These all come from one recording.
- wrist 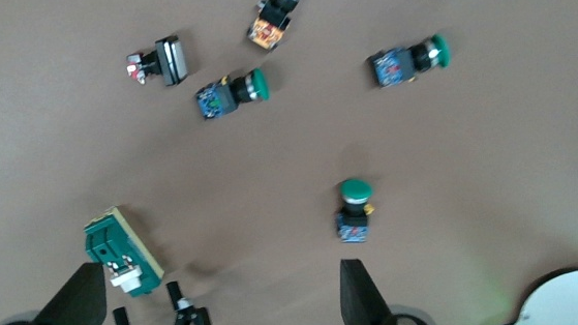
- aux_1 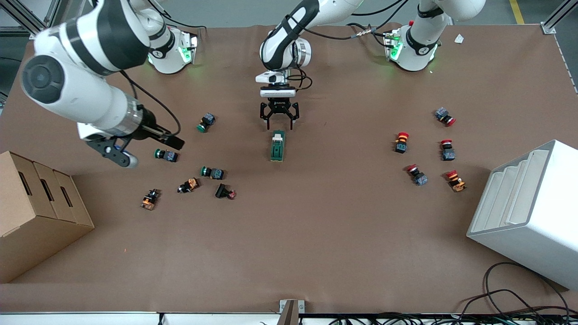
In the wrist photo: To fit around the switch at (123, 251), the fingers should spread 51 mm.
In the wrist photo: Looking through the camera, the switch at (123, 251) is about 499 mm away.
